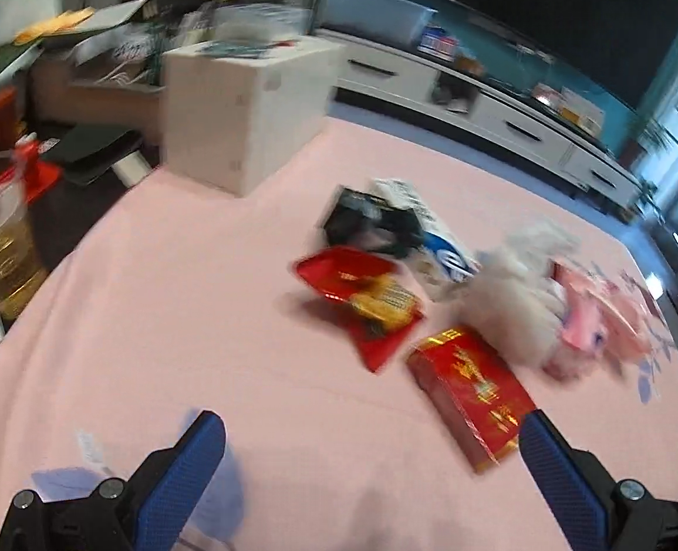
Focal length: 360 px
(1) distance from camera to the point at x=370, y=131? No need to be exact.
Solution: about 0.47 meters
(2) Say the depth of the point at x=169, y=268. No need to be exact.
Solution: about 0.23 meters
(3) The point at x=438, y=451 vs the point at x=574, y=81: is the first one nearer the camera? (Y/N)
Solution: Y
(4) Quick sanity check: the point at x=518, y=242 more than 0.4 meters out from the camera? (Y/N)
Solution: N
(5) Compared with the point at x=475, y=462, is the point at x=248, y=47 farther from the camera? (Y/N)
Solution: Y
